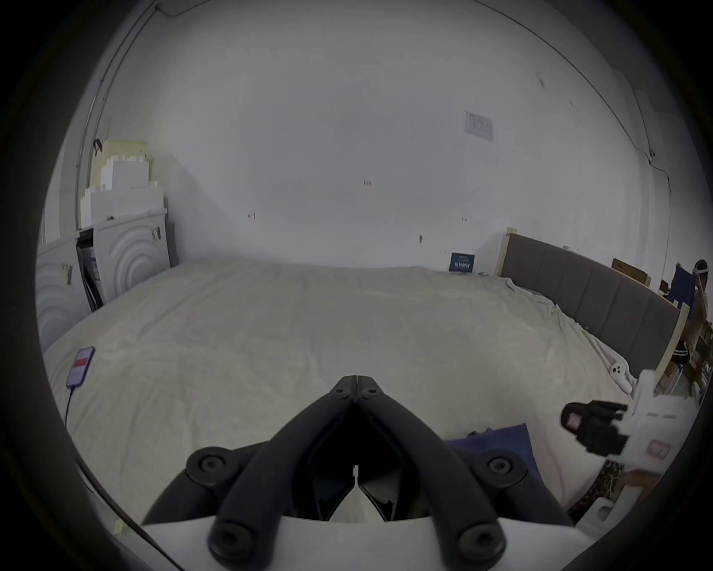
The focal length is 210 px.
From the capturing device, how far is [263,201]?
1.03 meters

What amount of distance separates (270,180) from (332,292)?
0.75 m

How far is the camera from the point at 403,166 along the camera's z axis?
39.70 inches

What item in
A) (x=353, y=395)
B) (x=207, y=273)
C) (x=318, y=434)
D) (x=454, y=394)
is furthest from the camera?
(x=207, y=273)

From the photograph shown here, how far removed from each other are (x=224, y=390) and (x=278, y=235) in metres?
0.95

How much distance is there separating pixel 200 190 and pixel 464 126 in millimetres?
1643

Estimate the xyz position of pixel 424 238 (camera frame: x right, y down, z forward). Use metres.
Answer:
(0.390, -0.279, 1.162)

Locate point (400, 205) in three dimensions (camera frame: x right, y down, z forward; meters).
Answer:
(0.238, -0.446, 1.088)

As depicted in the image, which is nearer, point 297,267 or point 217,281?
point 217,281

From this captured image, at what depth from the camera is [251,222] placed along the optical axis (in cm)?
106.9

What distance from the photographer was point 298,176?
1.00m

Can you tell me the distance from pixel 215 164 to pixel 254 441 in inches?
53.26

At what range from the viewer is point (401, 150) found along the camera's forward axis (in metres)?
0.97

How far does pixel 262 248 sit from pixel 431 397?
1122mm

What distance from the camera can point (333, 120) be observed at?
35.04 inches

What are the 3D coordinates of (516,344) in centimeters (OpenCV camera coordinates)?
(48.4, 17.6, 50.3)

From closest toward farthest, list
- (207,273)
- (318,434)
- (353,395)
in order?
(318,434)
(353,395)
(207,273)

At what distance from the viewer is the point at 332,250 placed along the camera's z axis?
1157 millimetres

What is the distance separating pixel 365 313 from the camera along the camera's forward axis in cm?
63.7

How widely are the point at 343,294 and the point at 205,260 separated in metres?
0.90

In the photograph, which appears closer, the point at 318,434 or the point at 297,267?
the point at 318,434

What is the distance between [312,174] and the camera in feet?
3.28

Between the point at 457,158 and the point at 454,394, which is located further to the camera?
the point at 457,158
